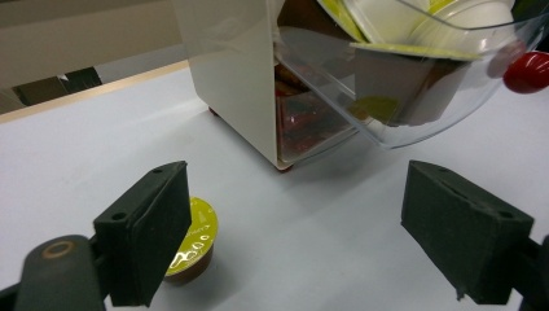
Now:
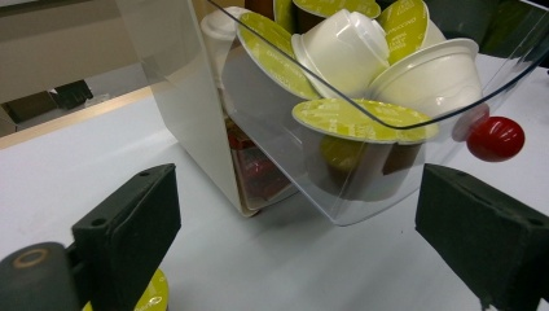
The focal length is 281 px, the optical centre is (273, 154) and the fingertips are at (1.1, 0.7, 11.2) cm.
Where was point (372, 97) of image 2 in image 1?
[414, 44]
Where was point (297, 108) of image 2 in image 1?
[354, 41]
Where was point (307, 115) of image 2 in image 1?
[365, 45]
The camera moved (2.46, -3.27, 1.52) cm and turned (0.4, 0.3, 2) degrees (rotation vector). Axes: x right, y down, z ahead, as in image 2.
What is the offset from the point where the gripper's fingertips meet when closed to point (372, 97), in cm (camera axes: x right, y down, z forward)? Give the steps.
In image 1: (414, 44)
Lens distortion: small
With the camera's turn undone = (414, 44) rotated by (-0.4, -0.3, -2) degrees = (408, 42)
Parallax in y = 42 - 97 = -55 px
Pixels from centre = 42 - 154 = -112 px
Depth = (focal length * move down - pixels from centre * move ahead) / parallax = (281 * (-3.27) - (-112) * 1.52) / (-55) = (-918.87 - (-170.24)) / (-55) = -748.63 / (-55) = 13.6 cm
Right of the camera = (x - centre x) * depth / focal length = (372 - 273) * 13.6 / 281 = 4.8 cm
Down from the camera = (y - centre y) * depth / focal length = (97 - 154) * 13.6 / 281 = -2.8 cm
From the fingertips = (right, down, depth) - fingertips = (4.8, -2.8, 13.6) - (1.1, 0.7, 11.2) = (3.7, -3.5, 2.4) cm
Between the fingers? no
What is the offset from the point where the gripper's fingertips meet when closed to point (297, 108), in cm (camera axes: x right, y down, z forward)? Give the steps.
In image 1: (354, 41)
Lens distortion: small
With the camera's turn undone = (354, 41) rotated by (-0.4, -0.3, -2) degrees = (348, 41)
Parallax in y = 41 - 108 = -67 px
Pixels from centre = 41 - 154 = -113 px
Depth = (focal length * move down - pixels from centre * move ahead) / parallax = (281 * (-3.27) - (-113) * 1.52) / (-67) = (-918.87 - (-171.76)) / (-67) = -747.11 / (-67) = 11.2 cm
Right of the camera = (x - centre x) * depth / focal length = (297 - 273) * 11.2 / 281 = 1.0 cm
Down from the camera = (y - centre y) * depth / focal length = (108 - 154) * 11.2 / 281 = -1.8 cm
From the fingertips = (right, down, depth) - fingertips = (1.0, -1.8, 11.2) - (1.1, 0.7, 11.2) = (-0.1, -2.5, 0.0) cm
Between the fingers? no
